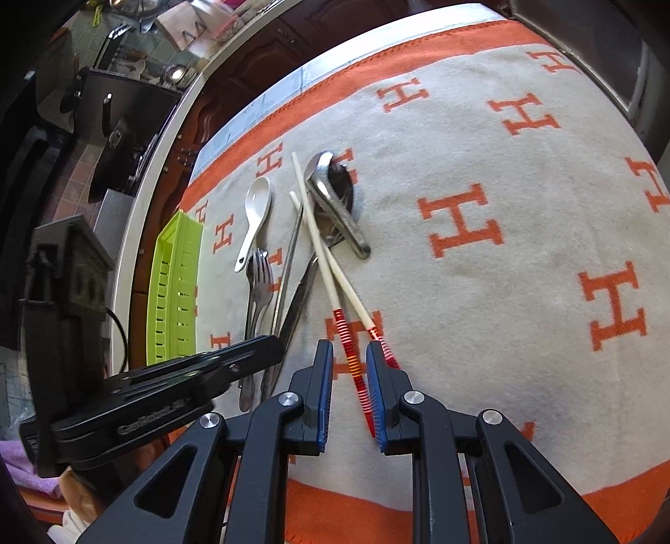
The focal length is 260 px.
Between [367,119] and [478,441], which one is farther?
[367,119]

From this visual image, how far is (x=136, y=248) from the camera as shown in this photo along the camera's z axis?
42.1 centimetres

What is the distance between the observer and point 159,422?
68 mm

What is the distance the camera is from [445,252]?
0.151 meters

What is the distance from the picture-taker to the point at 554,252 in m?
0.112

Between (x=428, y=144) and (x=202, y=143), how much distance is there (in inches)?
29.99

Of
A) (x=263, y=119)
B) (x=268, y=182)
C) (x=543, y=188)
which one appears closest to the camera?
(x=543, y=188)

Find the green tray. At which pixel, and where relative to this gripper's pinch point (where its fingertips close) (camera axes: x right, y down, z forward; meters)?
(176, 272), offset (-0.233, -0.057, 0.165)

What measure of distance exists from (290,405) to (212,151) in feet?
1.808

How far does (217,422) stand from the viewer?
65mm

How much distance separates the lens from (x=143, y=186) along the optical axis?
1.434 ft

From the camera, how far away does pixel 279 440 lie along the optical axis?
0.199 ft

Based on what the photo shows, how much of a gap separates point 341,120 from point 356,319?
202mm

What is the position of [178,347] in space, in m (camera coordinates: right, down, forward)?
(-0.219, 0.077, 0.275)

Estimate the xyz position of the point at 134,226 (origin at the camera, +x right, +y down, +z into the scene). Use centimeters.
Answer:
(-47.8, -13.9, 41.7)

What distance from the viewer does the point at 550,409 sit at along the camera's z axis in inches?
3.86

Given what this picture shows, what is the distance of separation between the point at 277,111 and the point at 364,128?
0.193 metres

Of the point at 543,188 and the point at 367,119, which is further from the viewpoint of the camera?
the point at 367,119
